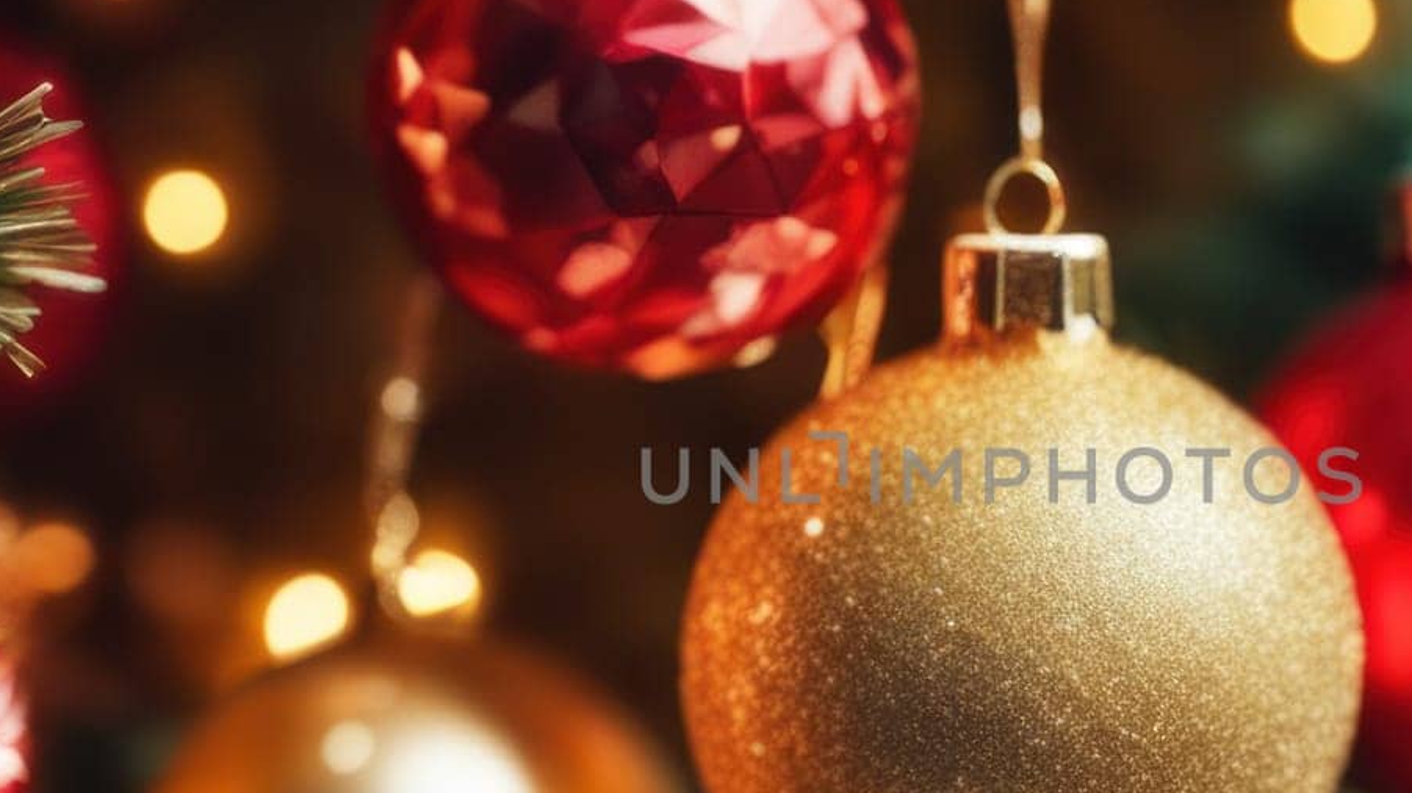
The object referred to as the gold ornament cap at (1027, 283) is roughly 1.8 cm long.
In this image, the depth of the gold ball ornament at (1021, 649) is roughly 35.7 cm.
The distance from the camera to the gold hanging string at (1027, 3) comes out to 40.0 cm.
